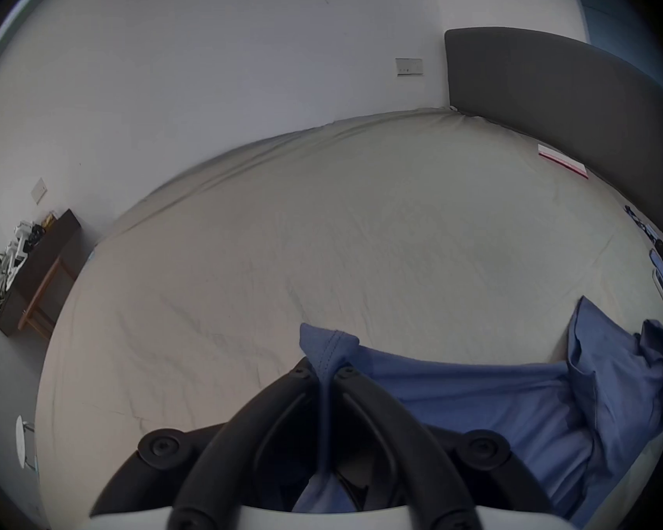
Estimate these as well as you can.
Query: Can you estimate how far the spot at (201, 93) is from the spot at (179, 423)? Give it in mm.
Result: The spot at (179, 423) and the spot at (201, 93) sit about 1088 millimeters from each other.
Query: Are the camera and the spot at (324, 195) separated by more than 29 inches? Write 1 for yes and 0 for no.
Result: 0
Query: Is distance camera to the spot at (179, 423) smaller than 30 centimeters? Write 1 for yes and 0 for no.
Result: 1
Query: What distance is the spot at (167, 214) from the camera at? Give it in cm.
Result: The spot at (167, 214) sits 56.4 centimeters from the camera.
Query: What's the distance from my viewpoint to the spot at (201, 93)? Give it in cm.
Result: The estimated depth of the spot at (201, 93) from the camera is 63.9 centimeters.
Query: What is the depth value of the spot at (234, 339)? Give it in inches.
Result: From where the picture was taken, the spot at (234, 339) is about 9.4 inches away.
